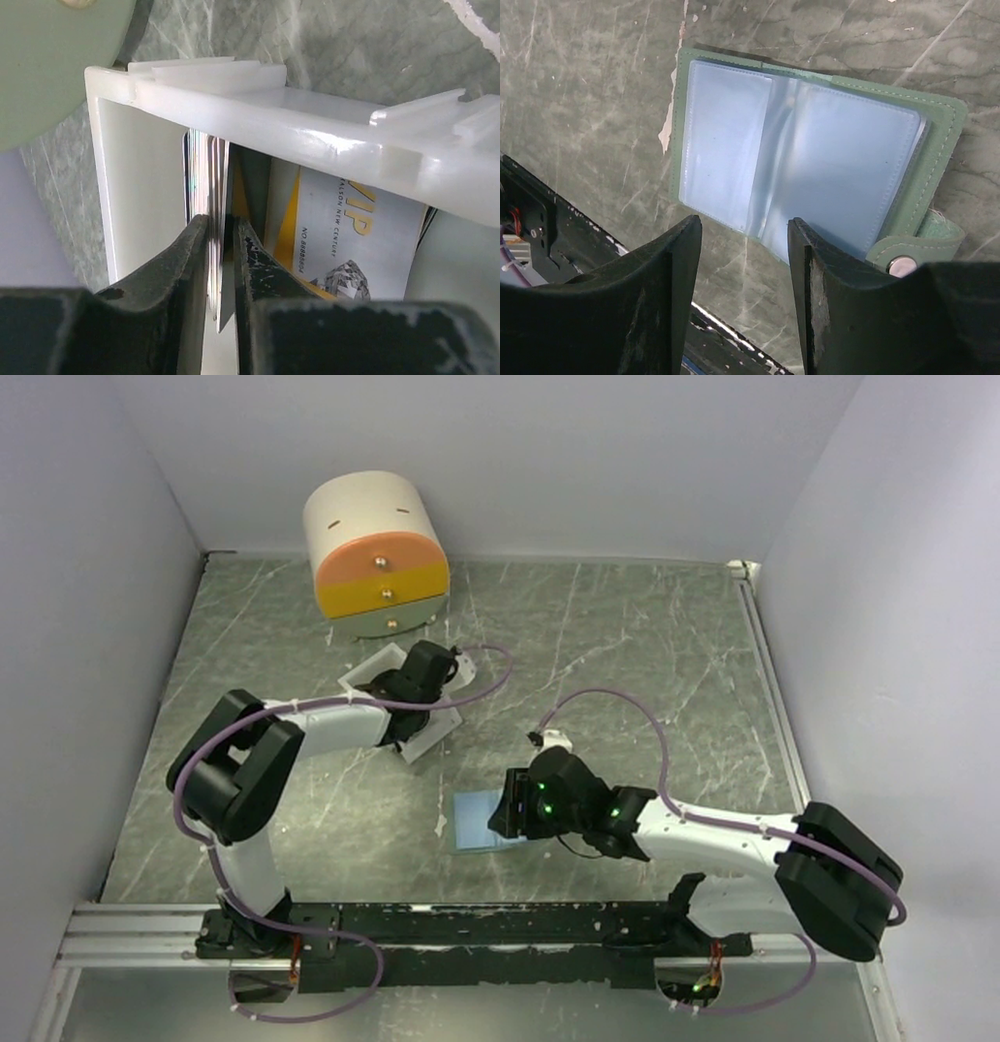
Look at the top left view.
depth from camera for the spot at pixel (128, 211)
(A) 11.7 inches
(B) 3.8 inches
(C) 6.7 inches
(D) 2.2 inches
C
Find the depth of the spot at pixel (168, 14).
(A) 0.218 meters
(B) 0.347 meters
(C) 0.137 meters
A
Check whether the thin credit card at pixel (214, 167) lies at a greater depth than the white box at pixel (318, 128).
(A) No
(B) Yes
B
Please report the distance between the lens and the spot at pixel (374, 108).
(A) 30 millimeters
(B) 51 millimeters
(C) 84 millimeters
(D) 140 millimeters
D
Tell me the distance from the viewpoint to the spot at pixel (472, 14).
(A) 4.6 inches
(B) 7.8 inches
A
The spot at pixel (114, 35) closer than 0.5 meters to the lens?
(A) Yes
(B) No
A
